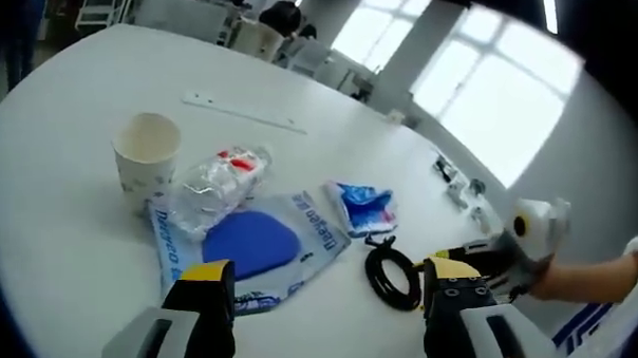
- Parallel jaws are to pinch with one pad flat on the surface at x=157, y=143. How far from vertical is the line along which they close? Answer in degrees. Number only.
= 14
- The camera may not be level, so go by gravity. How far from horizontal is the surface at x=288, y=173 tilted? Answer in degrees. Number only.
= 0
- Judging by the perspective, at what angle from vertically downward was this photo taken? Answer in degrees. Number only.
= 59
